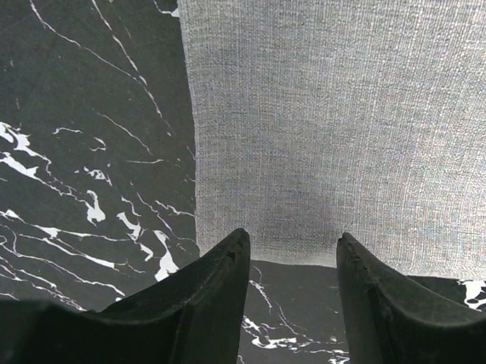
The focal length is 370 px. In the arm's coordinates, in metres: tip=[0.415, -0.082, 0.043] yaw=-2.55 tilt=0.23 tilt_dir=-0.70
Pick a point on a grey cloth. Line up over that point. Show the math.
Grey cloth: pixel (430, 118)
Where the gripper would land: (295, 194)
Error right in the picture ≈ 0.053 m
Error up in the picture ≈ 0.041 m
Picture right, in the arm's axes = (cos(yaw), sin(yaw)) = (cos(-2.55), sin(-2.55)) = (-0.830, -0.558)
Picture up, in the arm's axes = (-sin(yaw), cos(yaw)) = (0.558, -0.830)
Move = error right × picture right + error up × picture up = 0.053 × (-0.830, -0.558) + 0.041 × (0.558, -0.830) = (-0.021, -0.064) m
Goal = tip + move = (0.415, -0.082) + (-0.021, -0.064) = (0.394, -0.146) m
Length of the move = √((-0.021)² + (-0.064)²) = 0.067 m
Lined up to begin with (within 0.02 m)? 0.067 ≥ 0.02, so no
